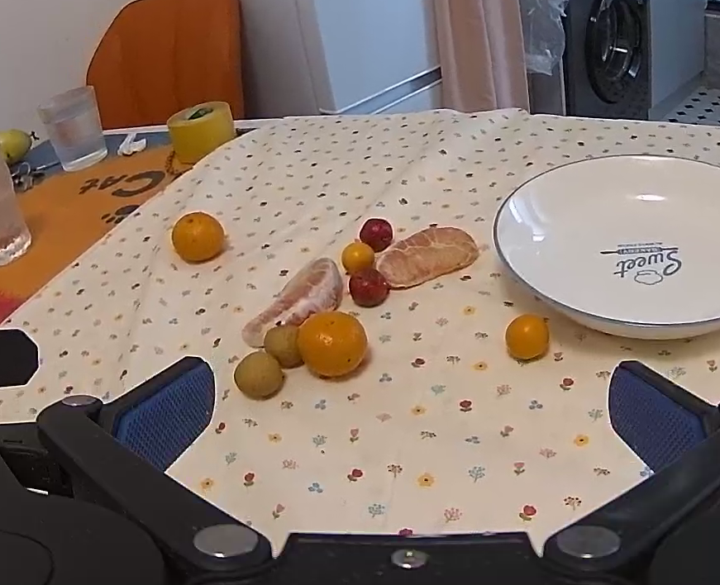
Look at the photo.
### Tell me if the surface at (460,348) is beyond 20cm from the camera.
yes

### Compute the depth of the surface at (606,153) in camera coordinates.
About 54.4cm from the camera.

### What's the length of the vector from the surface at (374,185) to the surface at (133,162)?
The distance is about 37.9cm.

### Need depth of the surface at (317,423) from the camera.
About 33.9cm.

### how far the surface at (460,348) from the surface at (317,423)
9.7cm or so.

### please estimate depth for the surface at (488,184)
53.1cm.

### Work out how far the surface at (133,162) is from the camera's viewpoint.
Looks like 76.5cm.

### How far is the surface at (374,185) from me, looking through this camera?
56.5cm or so.

